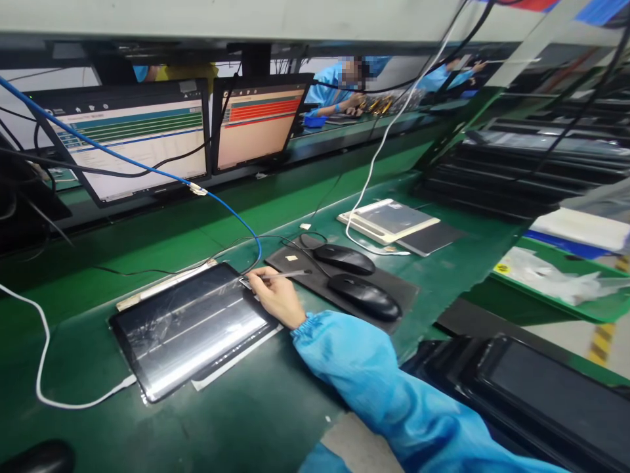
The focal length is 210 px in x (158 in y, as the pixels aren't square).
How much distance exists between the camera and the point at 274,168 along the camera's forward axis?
34.37 inches

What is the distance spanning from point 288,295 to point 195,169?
52.9 centimetres

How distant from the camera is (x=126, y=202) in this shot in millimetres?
434

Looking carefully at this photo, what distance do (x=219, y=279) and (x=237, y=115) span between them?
599 mm

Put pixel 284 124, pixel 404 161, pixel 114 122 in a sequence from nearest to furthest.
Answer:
pixel 114 122
pixel 284 124
pixel 404 161

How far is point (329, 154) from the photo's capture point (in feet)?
3.67

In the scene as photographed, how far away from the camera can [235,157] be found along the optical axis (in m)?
0.67

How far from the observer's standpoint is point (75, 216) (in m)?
0.33

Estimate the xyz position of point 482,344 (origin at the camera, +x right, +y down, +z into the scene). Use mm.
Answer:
(308, 299, 649)

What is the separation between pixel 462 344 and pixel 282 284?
51.7 centimetres

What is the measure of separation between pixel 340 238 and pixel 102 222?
0.63 metres

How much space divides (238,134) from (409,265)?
629mm

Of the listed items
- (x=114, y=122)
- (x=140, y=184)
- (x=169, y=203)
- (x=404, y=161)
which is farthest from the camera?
(x=404, y=161)

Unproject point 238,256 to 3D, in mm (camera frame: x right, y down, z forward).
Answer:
(-149, 59, 434)

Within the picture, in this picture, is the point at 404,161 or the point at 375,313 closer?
the point at 375,313

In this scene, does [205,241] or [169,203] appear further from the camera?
[169,203]

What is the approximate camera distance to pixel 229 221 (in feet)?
1.77

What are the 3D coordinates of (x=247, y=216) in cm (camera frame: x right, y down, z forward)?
(-17.7, -7.9, 59.6)

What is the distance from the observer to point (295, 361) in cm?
33.7

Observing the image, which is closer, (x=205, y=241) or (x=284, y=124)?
(x=205, y=241)

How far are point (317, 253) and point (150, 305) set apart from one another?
36.5cm

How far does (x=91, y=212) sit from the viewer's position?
0.36 metres

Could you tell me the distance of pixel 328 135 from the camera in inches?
78.07
